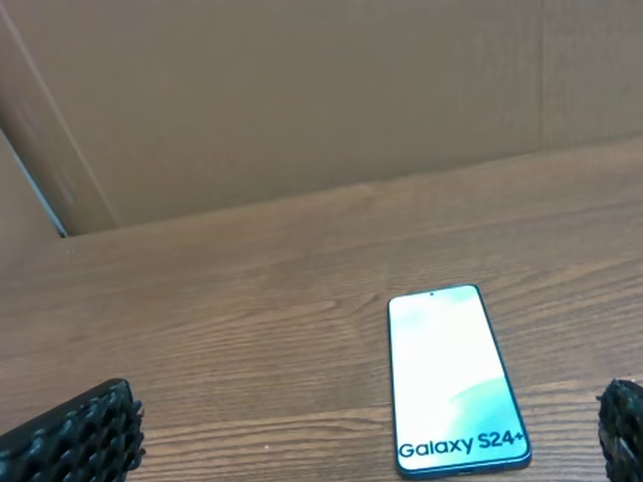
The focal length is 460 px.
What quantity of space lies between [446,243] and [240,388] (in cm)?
23.1

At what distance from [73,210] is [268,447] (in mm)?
600

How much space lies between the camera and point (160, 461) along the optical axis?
308mm

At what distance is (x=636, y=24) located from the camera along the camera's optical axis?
484 mm

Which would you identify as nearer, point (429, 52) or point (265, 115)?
point (429, 52)

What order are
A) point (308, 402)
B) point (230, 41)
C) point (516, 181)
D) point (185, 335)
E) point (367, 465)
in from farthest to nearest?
point (230, 41)
point (516, 181)
point (185, 335)
point (308, 402)
point (367, 465)

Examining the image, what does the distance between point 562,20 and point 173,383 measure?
1.798 ft

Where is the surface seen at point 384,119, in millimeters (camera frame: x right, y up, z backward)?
(82, 157, -585)

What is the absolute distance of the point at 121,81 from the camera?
2.029 feet

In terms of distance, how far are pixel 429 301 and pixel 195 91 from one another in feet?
1.41

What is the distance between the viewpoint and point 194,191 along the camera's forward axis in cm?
68.7

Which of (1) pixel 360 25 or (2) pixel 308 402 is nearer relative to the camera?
(2) pixel 308 402

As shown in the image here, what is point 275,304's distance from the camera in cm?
42.5

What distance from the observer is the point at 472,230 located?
0.44 meters

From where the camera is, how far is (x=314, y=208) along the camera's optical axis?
0.59 meters

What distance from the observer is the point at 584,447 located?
232 millimetres

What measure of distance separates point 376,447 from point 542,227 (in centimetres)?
26.8

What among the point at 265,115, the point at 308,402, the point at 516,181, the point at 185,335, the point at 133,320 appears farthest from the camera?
the point at 265,115

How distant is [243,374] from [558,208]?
337 millimetres

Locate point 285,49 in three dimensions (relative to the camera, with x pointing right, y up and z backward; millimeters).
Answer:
(-43, 233, -560)

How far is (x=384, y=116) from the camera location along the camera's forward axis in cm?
58.3

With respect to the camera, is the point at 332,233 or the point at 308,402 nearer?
the point at 308,402

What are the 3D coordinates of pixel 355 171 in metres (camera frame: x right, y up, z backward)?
(0.047, 0.096, -0.629)
